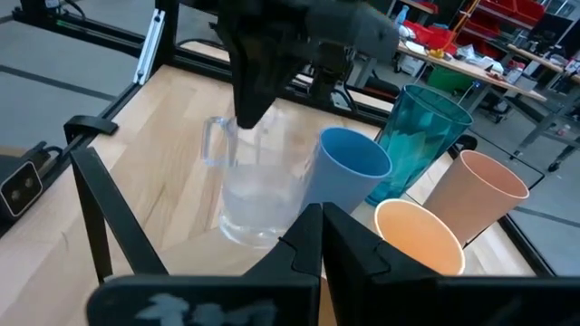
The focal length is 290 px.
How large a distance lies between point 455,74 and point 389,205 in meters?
4.474

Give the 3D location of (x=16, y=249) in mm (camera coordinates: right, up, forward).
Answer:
(-253, -78, 268)

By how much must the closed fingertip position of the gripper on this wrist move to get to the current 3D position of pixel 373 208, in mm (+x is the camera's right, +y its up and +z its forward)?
(105, -43, 303)

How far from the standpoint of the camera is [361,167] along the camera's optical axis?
0.336 meters

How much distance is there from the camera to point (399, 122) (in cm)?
35.1

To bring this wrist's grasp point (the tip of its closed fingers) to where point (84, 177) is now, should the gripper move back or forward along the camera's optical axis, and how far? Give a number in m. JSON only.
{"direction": "forward", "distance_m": 0.031}

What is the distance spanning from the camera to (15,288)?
24.6cm

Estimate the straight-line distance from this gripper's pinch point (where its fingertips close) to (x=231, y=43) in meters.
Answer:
0.159

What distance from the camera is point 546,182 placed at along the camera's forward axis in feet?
10.066

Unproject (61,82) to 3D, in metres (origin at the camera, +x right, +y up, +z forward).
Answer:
(-1.418, 0.504, 1.790)

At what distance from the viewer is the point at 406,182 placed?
0.388 metres

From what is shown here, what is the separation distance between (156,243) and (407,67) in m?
4.653

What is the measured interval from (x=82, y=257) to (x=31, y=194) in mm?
87

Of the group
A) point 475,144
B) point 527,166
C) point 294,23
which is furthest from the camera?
point 527,166

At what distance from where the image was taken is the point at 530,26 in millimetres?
3967

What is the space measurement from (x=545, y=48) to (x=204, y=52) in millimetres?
4311

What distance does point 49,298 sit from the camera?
24.7cm

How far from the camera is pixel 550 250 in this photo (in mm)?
2119

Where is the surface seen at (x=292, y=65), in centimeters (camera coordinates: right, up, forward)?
(0.1, 7.5, 22.2)

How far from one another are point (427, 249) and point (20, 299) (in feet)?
1.182

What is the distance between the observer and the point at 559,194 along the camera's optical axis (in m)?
2.951

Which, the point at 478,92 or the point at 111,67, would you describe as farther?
the point at 478,92

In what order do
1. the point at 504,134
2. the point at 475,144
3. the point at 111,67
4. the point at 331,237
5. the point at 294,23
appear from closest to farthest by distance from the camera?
the point at 331,237 < the point at 294,23 < the point at 475,144 < the point at 111,67 < the point at 504,134

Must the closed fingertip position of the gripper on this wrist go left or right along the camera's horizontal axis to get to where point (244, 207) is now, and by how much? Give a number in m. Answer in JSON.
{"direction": "left", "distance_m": 0.049}

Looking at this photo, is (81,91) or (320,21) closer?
(320,21)

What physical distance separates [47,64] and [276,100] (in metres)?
2.035
